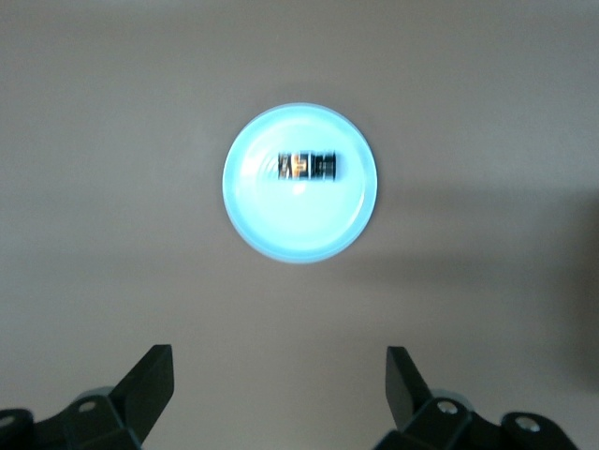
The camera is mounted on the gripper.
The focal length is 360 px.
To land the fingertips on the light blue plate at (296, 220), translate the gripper 0 in to the right, 2 in up and 11 in forward.
